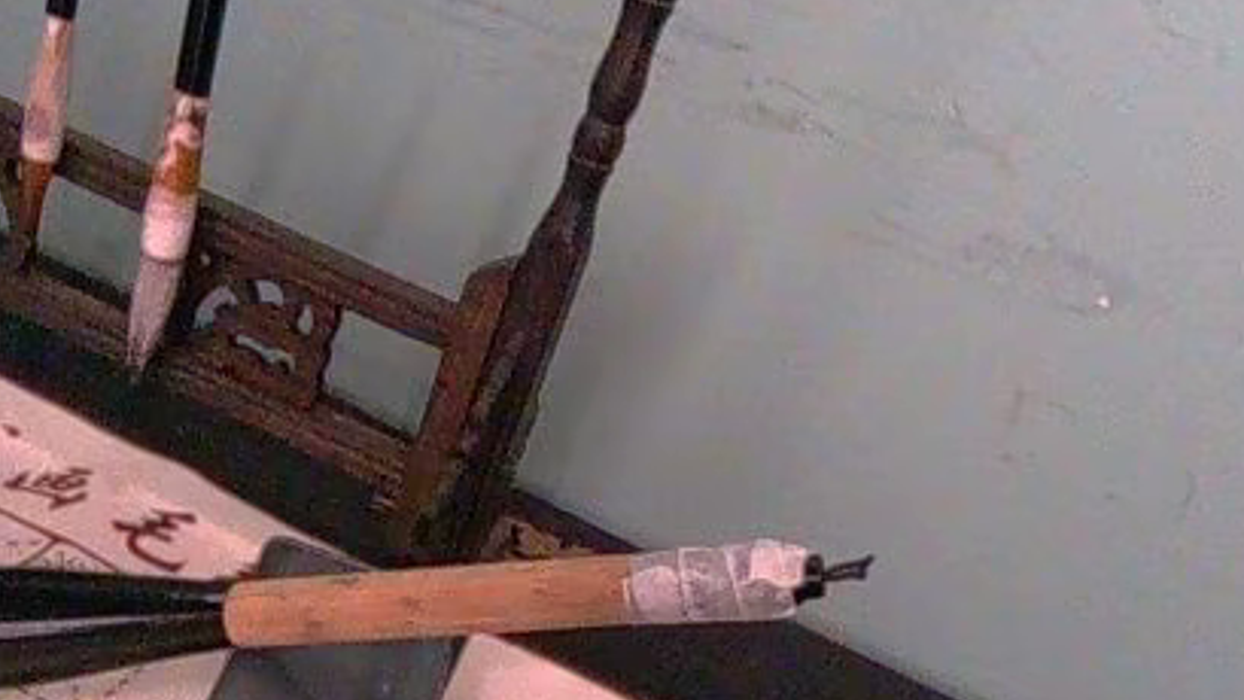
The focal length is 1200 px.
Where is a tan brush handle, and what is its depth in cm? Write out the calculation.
Location: (743, 579)
Edge pixels: (226, 610), (806, 577)
Apparent size = √((806 − 226)² + (610 − 577)²) = 581 px
True size ≈ 11.2 cm
Depth = focal length × true size / apparent size = 1200 × 11.2 / 581 = 23.1 cm
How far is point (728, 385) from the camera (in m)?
0.43
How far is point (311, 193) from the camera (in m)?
0.45
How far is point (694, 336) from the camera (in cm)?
42.6
